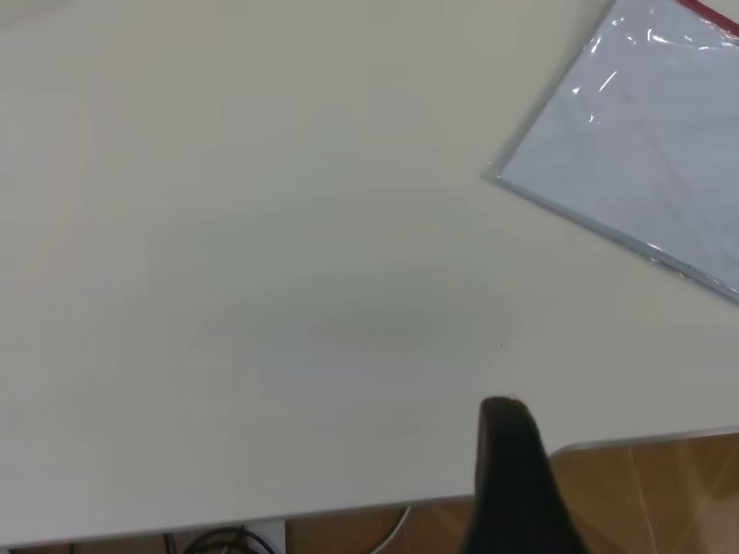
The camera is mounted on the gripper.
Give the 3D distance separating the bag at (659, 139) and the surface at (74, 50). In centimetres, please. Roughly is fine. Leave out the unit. 49
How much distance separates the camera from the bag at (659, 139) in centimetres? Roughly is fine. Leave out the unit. 55
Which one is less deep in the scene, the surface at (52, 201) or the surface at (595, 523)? surface at (52, 201)
